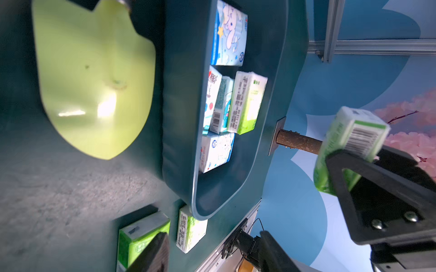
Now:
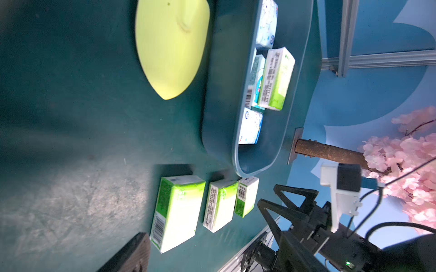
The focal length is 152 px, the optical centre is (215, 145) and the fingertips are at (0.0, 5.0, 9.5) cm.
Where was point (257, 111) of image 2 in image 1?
[227, 133]
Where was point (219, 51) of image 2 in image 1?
[172, 96]
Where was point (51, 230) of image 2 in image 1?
out of view
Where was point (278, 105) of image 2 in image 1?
[248, 129]
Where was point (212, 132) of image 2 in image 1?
[170, 179]
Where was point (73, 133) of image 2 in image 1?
out of view
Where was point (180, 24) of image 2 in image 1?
[111, 84]
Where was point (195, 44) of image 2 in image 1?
[138, 95]
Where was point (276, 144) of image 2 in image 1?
[247, 164]
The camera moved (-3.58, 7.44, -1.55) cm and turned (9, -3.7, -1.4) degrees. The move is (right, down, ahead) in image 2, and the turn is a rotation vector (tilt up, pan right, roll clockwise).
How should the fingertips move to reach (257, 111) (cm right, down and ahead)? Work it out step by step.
Match in image 1: (227, 133)
Lens distortion: small
Corrected for the turn = (227, 133) rotated by (-9, 3.7, 1.4) degrees = (237, 157)
Parallax in y = 157 - 111 = 46 px
Pixels from centre = 157 - 145 = 12 px
Depth = (focal length * move down - pixels from centre * move ahead) / parallax = (152 * 7.44 - 12 * (-1.55)) / 46 = (1130.88 - (-18.6)) / 46 = 1149.48 / 46 = 25.0 cm
Right of the camera ≈ 7.0 cm
Down from the camera ≈ -5.2 cm
Offset = (right, down, depth) - fingertips = (7.0, -5.2, 25.0) - (0.0, 5.0, 9.5) = (7.0, -10.2, 15.5) cm
Between the fingers? no
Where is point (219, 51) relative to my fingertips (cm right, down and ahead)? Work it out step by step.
Match in image 1: (172, 96)
Lens distortion: small
Corrected for the turn = (172, 96) rotated by (-9, 3.7, 1.4) degrees = (185, 121)
Parallax in y = 121 - 51 = 70 px
Pixels from centre = 121 - 145 = -24 px
Depth = (focal length * move down - pixels from centre * move ahead) / parallax = (152 * 7.44 - (-24) * (-1.55)) / 70 = (1130.88 - 37.2) / 70 = 1093.68 / 70 = 15.6 cm
Right of the camera ≈ 0.5 cm
Down from the camera ≈ -9.0 cm
Offset = (right, down, depth) - fingertips = (0.5, -9.0, 15.6) - (0.0, 5.0, 9.5) = (0.5, -14.0, 6.1) cm
Between the fingers? no
